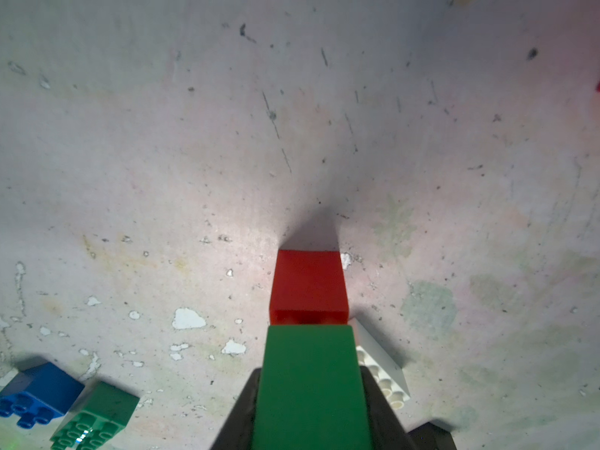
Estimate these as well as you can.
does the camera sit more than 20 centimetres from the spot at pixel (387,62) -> no
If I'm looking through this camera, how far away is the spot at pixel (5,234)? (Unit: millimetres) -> Looks like 132 millimetres.
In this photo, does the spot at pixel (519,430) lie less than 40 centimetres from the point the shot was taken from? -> yes
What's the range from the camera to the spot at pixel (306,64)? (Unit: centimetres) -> It's about 9.5 centimetres away.
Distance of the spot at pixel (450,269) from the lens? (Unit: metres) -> Close to 0.135 metres.
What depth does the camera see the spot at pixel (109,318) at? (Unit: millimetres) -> It's 158 millimetres away.
